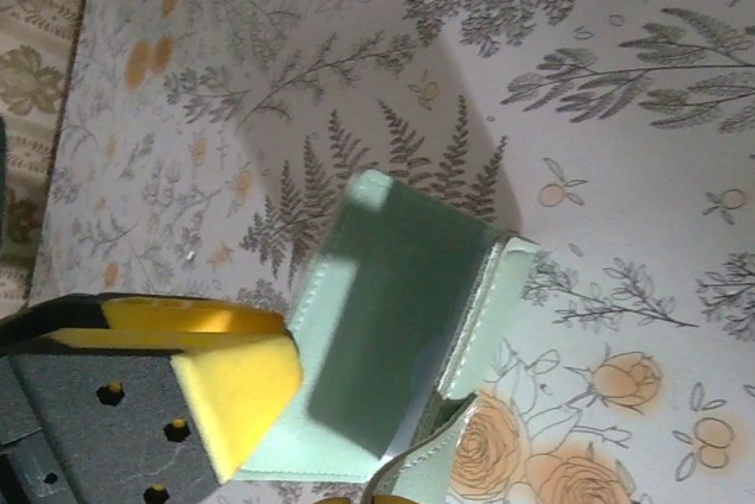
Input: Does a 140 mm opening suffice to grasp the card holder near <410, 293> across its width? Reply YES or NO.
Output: YES
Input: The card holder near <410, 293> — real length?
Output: 0.100 m
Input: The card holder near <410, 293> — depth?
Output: 0.178 m
